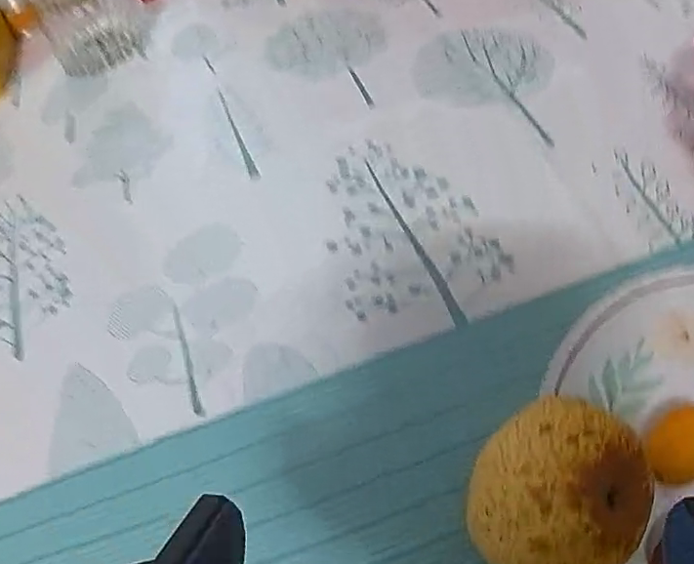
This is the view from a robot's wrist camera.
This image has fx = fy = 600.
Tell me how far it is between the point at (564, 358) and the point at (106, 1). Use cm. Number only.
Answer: 41.4
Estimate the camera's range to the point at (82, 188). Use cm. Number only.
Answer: 36.1
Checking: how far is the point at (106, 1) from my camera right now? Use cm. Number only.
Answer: 40.6
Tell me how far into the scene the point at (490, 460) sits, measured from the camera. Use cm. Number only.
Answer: 19.5
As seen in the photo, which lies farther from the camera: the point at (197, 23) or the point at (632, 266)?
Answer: point at (197, 23)
